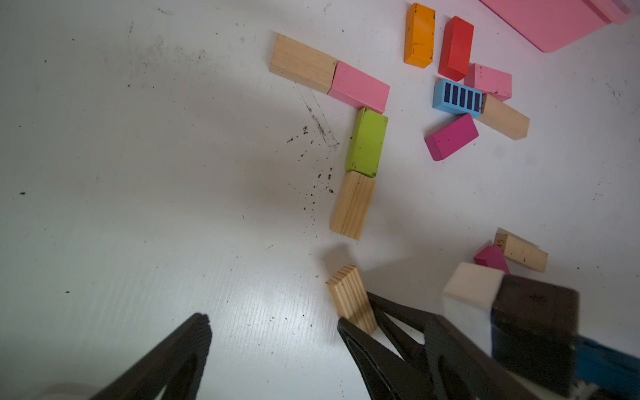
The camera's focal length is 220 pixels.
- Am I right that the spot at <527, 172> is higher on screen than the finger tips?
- Yes
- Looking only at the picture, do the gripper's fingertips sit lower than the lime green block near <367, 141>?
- Yes
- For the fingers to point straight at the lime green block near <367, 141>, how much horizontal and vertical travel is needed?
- Right: 4.8cm, then up: 3.6cm
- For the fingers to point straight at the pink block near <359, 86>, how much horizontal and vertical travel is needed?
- Right: 4.0cm, then up: 8.2cm
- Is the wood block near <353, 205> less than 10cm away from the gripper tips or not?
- No
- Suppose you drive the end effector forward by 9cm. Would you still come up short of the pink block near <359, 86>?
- Yes
